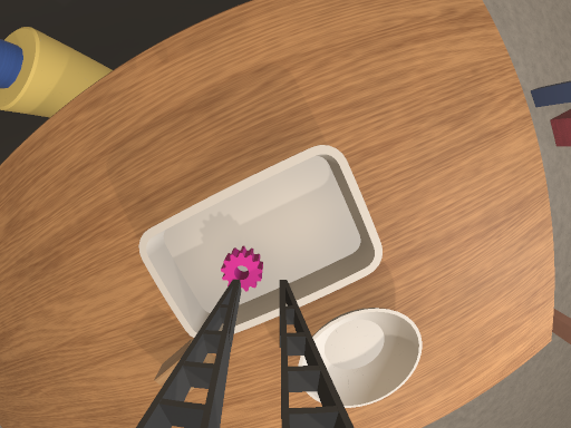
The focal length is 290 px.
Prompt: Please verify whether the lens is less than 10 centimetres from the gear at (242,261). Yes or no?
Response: No

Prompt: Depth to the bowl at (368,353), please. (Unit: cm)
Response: 25.0 centimetres

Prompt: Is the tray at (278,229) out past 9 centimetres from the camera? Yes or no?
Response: Yes

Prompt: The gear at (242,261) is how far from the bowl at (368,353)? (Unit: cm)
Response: 15.3 centimetres

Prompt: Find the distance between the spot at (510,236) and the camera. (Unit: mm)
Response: 242 millimetres

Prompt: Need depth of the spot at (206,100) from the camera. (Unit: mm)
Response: 211 millimetres

